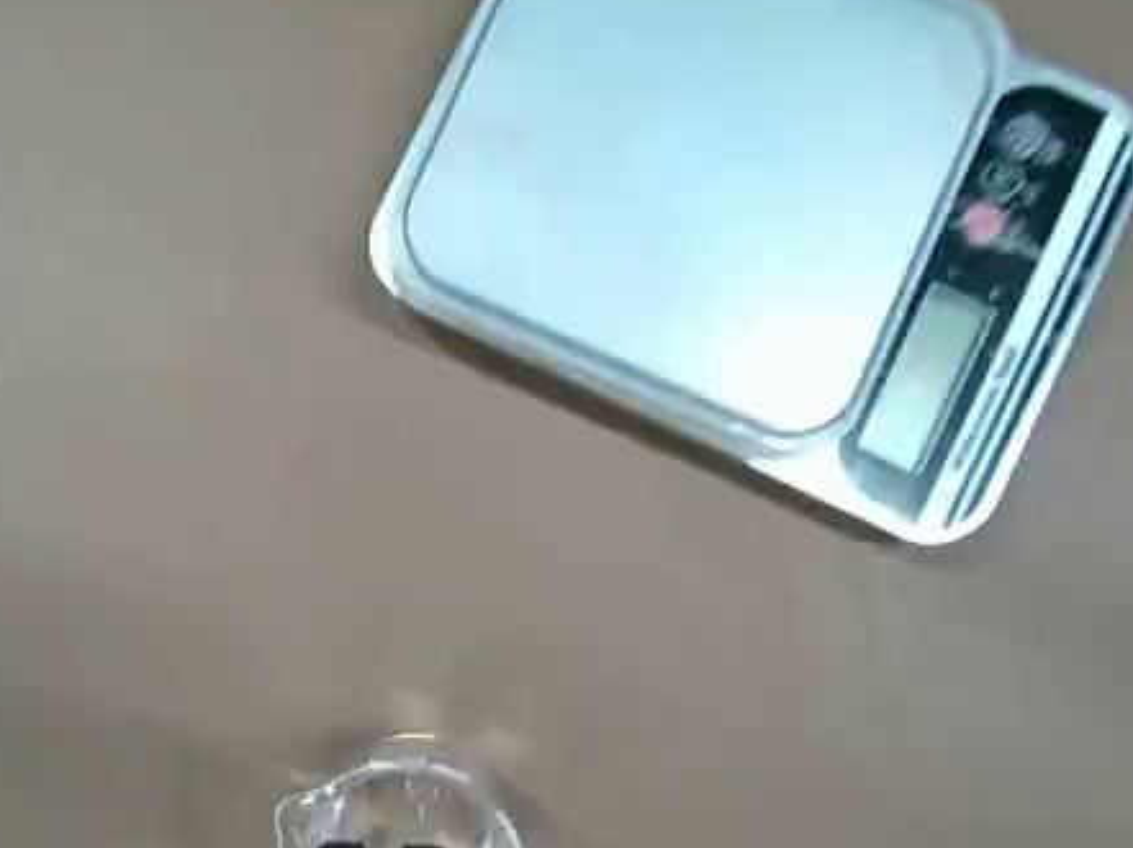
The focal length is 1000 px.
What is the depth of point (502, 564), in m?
0.314
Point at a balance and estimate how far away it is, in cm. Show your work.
Location: (761, 191)
Edges: (459, 42), (1073, 331)
Apparent span = sqrt((1073 - 459)^2 + (331 - 42)^2) = 679 px
Real span: about 19.9 cm
Depth = focal length * real span / apparent span = 1000 * 19.9 / 679 = 29.3 cm
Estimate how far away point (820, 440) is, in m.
0.280
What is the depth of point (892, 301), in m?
0.280
